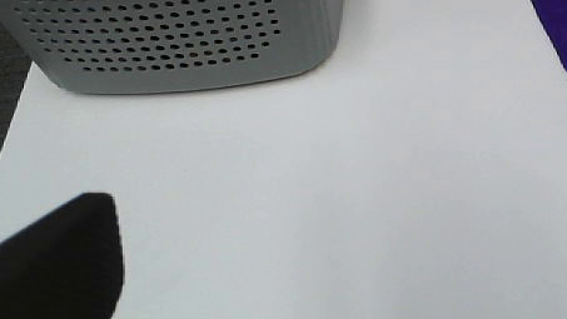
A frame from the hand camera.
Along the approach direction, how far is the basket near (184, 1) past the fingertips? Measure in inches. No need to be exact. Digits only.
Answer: 11
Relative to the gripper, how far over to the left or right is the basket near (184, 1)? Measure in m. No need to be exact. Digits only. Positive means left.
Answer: 0.11
